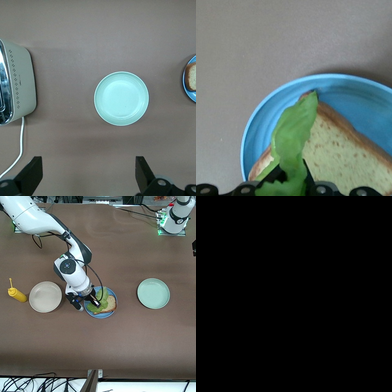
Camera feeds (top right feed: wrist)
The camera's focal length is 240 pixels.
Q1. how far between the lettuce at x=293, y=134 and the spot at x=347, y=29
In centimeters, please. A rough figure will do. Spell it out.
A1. Eleven centimetres

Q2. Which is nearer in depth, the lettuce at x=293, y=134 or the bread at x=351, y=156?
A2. The lettuce

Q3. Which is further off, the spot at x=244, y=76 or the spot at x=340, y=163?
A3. The spot at x=244, y=76

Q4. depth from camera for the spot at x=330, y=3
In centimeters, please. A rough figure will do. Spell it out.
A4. Twenty centimetres

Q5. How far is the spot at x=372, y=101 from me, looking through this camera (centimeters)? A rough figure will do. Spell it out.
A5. Twenty centimetres

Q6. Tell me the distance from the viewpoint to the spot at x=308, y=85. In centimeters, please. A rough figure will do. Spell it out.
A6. Twenty-one centimetres

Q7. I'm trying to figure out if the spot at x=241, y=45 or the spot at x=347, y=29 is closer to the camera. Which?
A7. The spot at x=347, y=29

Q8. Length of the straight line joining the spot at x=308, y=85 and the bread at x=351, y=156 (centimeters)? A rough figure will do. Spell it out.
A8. Seven centimetres

